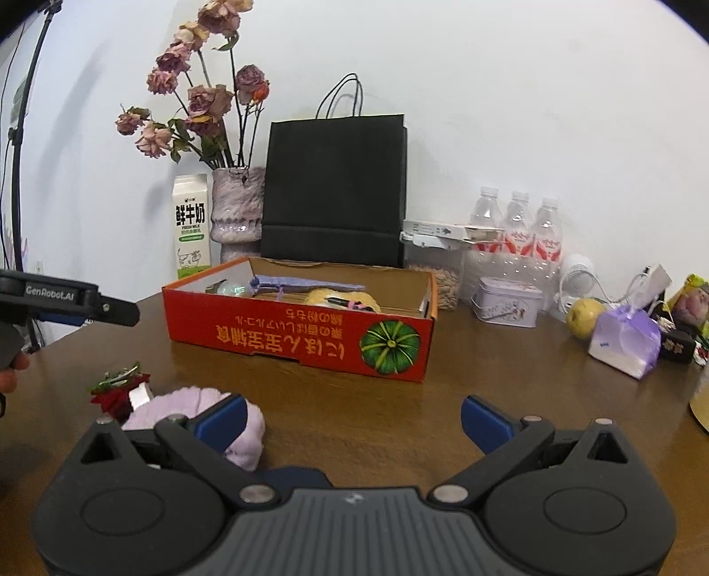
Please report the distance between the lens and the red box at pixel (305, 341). around 33.4 centimetres
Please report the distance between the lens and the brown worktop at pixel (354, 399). around 29.5 centimetres
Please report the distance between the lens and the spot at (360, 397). around 29.8 centimetres
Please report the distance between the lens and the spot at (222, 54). around 56.1 centimetres
